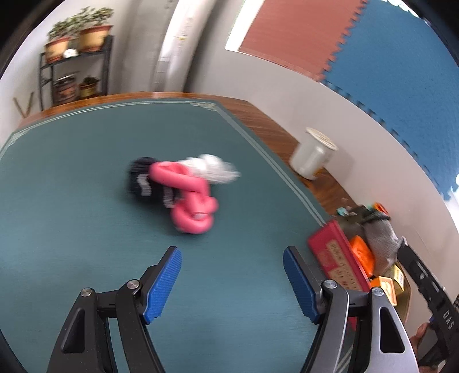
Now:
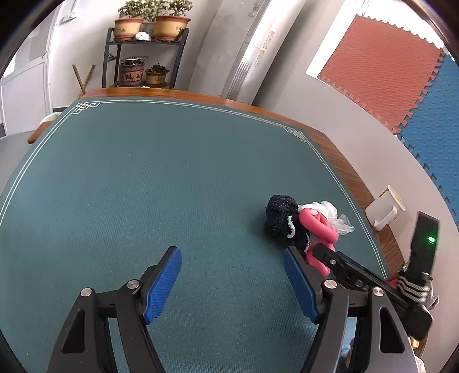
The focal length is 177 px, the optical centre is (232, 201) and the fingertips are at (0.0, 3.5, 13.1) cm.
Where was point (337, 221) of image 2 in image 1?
[216, 171]
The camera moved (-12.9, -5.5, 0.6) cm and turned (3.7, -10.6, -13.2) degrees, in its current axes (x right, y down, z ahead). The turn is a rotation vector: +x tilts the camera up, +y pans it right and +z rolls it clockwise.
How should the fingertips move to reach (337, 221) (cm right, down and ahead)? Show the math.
Same point in image 1: (216, 171)
Lens distortion: too large to triangulate
Depth ≈ 23.5 cm
Right of the camera ≈ 16.1 cm
Down from the camera ≈ 3.0 cm
Offset = (right, down, depth) - fingertips = (16.1, 3.0, 23.5) - (0.0, 3.5, 13.1) = (16.1, -0.5, 10.4) cm
Between the fingers? no
